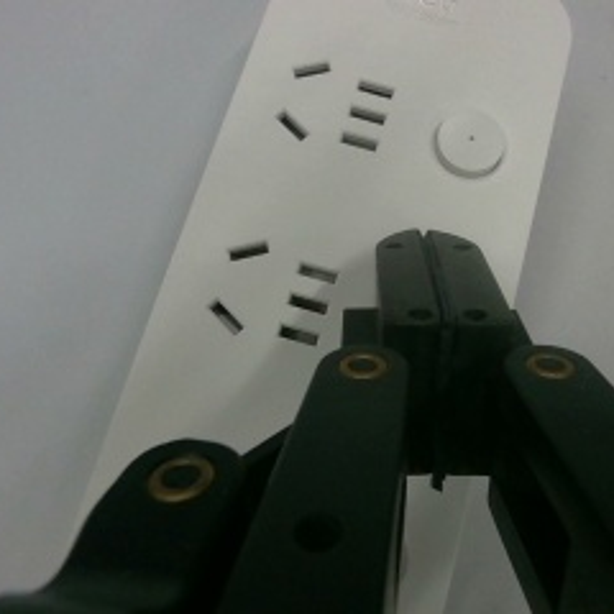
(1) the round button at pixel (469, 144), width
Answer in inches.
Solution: 0.6 inches.
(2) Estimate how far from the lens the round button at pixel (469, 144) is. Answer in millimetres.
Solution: 117 millimetres.
